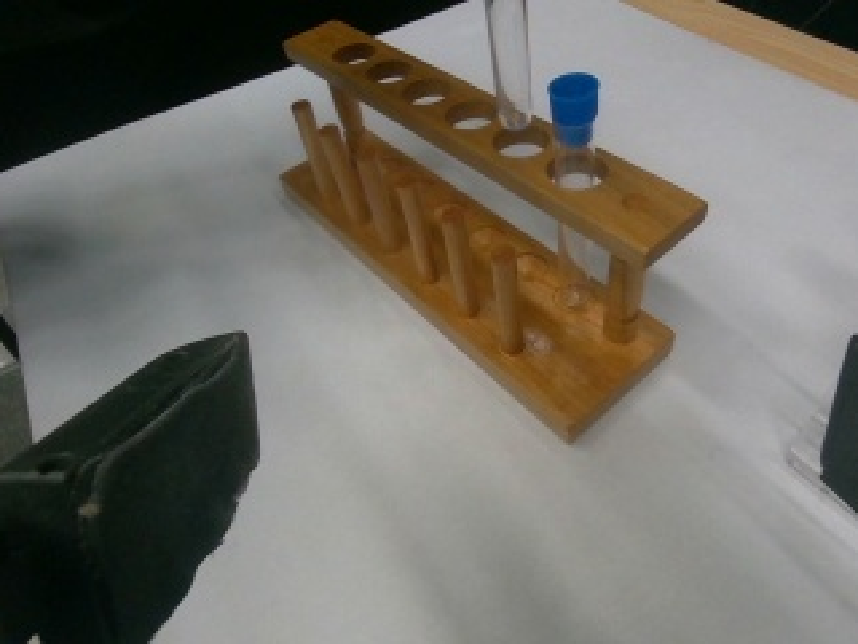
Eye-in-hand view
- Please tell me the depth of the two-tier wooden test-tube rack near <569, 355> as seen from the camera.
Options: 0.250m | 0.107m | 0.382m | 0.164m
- 0.250m
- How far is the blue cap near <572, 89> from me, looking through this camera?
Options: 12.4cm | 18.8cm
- 18.8cm
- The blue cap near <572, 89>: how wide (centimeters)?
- 1.4cm
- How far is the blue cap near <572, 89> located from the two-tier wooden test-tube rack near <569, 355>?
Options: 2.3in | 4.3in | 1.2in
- 4.3in
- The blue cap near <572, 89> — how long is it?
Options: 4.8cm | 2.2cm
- 2.2cm
